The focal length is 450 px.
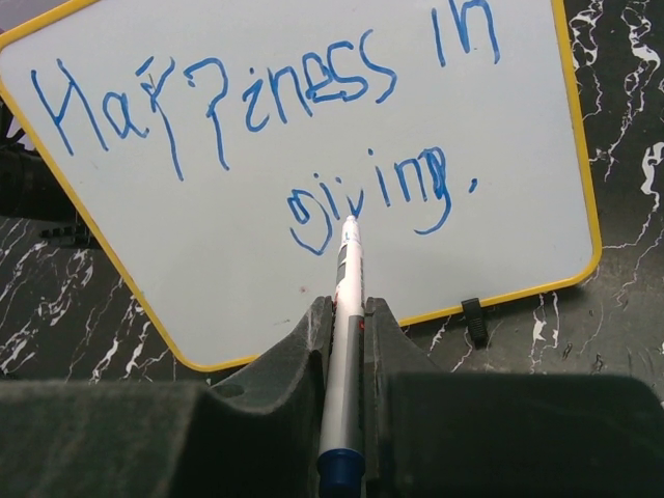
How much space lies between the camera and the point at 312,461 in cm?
9.2

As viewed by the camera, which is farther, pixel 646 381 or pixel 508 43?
pixel 646 381

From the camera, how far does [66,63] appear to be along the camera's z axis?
28.6cm

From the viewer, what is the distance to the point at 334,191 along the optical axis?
300 millimetres

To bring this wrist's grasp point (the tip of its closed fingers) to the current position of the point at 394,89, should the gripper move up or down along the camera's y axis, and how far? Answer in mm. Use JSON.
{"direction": "up", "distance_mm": 112}

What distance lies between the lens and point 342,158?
0.29 metres

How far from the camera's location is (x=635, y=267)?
31.6 cm

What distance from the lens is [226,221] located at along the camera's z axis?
1.061 feet

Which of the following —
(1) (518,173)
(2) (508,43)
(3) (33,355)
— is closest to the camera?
(2) (508,43)

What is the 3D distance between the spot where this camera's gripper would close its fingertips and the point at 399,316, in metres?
0.20

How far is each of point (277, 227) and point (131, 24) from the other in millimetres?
147

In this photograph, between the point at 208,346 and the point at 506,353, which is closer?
the point at 506,353

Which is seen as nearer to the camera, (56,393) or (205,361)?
(56,393)

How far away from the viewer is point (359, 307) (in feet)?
0.44

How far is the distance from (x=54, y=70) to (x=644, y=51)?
18.72 inches

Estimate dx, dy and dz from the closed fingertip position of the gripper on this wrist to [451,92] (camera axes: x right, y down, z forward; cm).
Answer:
(6.3, -11.0, 10.7)

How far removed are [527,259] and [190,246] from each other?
241 mm

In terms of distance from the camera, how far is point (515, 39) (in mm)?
236

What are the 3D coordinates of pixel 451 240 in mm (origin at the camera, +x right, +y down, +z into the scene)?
(83, -6, 303)

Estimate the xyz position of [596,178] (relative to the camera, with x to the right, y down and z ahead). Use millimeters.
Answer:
(222, -59, 358)

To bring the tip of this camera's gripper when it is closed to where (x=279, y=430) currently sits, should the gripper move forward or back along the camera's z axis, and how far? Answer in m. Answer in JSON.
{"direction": "back", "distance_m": 0.089}

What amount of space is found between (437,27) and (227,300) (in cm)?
24.2

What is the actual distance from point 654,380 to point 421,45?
265 mm

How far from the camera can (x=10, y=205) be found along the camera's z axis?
0.40m

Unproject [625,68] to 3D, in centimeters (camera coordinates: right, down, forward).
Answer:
(27.1, -16.7, 39.1)

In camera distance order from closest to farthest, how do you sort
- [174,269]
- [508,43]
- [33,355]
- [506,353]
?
[508,43]
[506,353]
[174,269]
[33,355]

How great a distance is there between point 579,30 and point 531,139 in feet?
0.86
